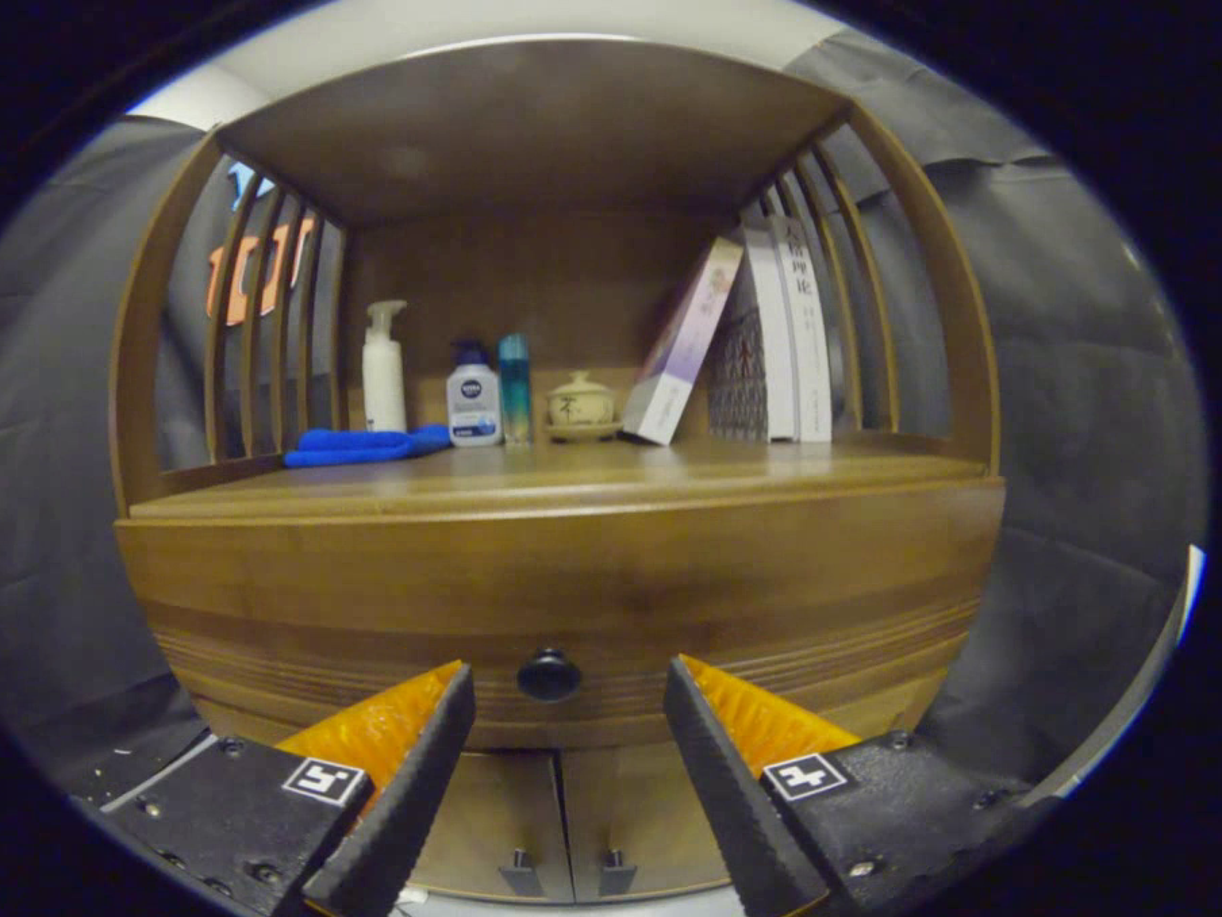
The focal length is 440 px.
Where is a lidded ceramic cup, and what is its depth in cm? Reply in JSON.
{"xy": [580, 405], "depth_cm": 43.7}
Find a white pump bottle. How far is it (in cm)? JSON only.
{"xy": [384, 365], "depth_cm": 42.6}
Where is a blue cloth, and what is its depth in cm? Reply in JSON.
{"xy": [364, 445], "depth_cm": 37.6}
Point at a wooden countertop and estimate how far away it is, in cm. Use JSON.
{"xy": [558, 487], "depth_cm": 18.8}
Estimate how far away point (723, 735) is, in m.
0.090
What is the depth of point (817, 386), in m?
0.341
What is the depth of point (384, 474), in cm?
28.4
